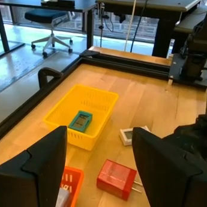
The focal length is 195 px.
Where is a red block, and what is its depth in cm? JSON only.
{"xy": [116, 177], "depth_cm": 31.7}
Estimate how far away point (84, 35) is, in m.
3.451
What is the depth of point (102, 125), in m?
0.383
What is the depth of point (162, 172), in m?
0.073
